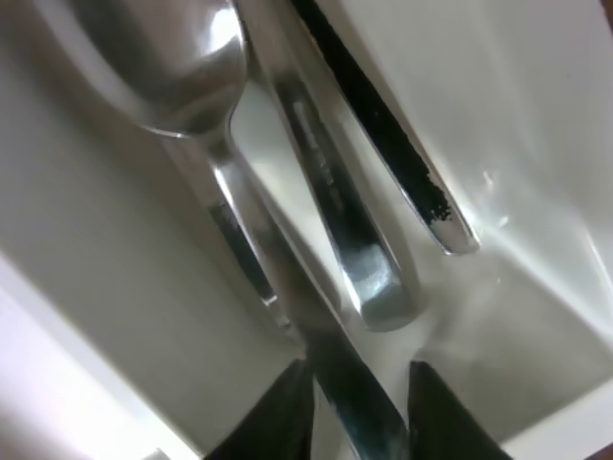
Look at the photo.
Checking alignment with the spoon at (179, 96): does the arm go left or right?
left
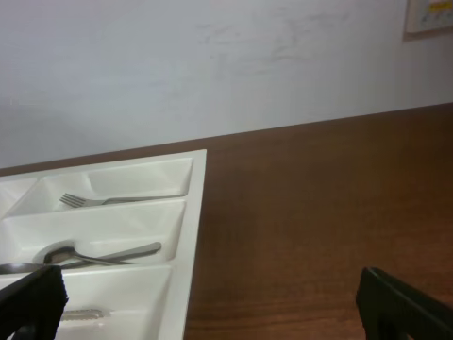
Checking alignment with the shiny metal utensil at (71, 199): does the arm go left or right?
left
